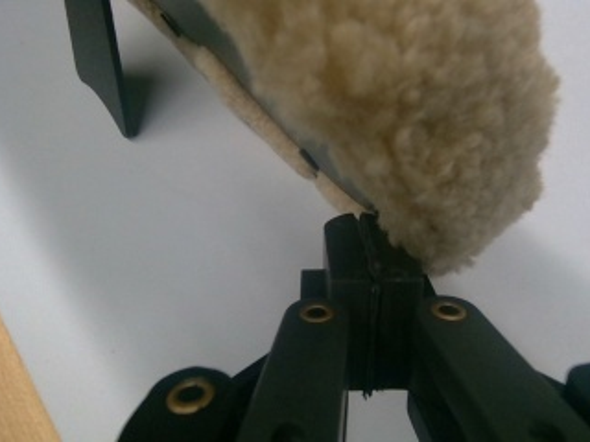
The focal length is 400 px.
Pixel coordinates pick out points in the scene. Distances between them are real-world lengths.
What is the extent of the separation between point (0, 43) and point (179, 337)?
0.575ft

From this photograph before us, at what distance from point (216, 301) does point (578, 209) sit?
0.431 feet

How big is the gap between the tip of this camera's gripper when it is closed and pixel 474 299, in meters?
0.05

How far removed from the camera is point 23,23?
0.677ft

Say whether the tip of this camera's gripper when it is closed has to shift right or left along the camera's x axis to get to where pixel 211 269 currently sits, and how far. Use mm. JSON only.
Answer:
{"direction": "left", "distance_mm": 45}

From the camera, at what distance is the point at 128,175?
160 mm

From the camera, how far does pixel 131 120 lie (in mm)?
168

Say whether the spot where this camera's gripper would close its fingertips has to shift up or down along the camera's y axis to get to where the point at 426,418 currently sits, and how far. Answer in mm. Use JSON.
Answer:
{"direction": "down", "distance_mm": 27}

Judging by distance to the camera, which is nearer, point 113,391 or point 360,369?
point 360,369

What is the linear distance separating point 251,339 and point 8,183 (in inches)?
4.60

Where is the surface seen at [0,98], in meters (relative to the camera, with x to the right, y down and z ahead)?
(-0.129, -0.054, 0.184)

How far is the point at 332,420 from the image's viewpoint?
1.93 inches

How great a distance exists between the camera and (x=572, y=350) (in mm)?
117

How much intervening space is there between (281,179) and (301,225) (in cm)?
2.1

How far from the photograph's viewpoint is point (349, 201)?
0.13 metres

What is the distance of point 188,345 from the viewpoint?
129 mm

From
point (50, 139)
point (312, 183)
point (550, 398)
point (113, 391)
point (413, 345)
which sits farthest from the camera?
point (50, 139)

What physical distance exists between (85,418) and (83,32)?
5.32 inches

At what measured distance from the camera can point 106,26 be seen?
0.14 m

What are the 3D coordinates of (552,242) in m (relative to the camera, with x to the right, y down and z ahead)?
(0.089, 0.007, 0.132)

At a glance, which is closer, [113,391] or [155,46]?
[113,391]

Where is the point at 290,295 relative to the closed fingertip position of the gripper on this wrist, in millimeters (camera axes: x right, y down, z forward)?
(-18, 18, 21)

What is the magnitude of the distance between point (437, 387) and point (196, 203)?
112 mm

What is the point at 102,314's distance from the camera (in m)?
0.14

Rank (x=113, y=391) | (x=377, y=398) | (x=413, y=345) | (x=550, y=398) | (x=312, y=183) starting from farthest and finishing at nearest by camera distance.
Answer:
(x=312, y=183), (x=113, y=391), (x=377, y=398), (x=413, y=345), (x=550, y=398)

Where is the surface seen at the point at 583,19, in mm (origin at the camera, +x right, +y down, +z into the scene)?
(136, -95, 178)

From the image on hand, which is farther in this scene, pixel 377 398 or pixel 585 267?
pixel 585 267
